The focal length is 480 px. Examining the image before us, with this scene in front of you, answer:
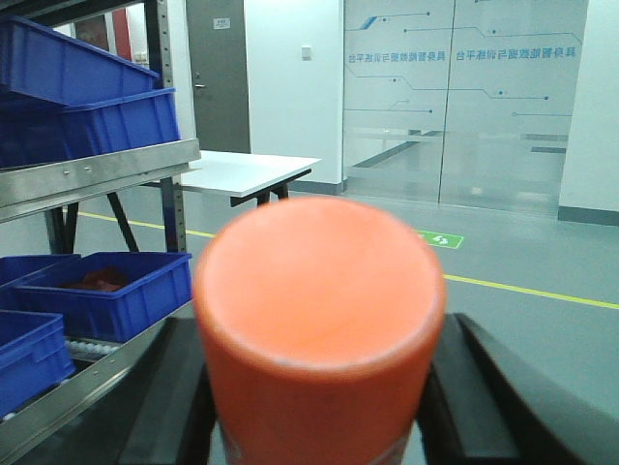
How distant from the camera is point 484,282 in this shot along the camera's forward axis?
2648 millimetres

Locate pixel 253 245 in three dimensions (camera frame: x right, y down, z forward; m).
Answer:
(-0.009, 0.005, 0.085)

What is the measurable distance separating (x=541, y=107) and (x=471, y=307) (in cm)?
197.7

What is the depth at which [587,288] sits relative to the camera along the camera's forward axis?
2563mm

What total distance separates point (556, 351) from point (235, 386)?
2.262 meters

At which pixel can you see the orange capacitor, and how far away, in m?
(318, 329), 0.072 m

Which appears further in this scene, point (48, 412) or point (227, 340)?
point (48, 412)

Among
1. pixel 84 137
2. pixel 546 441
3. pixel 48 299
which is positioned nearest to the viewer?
pixel 546 441

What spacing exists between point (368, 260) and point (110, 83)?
115.9cm

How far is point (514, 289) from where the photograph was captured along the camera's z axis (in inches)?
100.91

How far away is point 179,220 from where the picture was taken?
1803mm

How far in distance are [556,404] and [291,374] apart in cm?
4.0

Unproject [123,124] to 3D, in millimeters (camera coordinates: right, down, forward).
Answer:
(-416, -208, 1095)

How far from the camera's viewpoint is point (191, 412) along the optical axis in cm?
8.0

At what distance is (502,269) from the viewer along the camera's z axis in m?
2.812

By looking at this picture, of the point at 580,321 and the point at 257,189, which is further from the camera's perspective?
the point at 580,321

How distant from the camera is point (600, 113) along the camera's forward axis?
343.0cm

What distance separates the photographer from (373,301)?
0.076 meters
